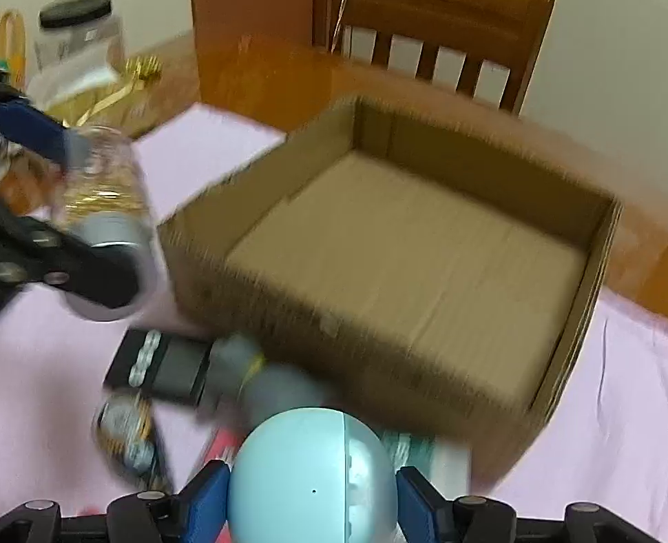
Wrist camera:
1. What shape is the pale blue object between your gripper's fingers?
Rounded, like an egg or ball
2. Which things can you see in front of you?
I can see an open cardboard box, a rounded pale blue object, a clear container with gold-coloured contents, a black object, some other small items, a table with a pale pink cloth, a jar with a dark lid and a wooden chair.
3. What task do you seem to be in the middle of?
Putting items into a box
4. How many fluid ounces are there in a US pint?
There are 16 US fluid ounces in a US pint.
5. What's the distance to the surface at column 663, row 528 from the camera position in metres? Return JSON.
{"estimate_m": 0.253}
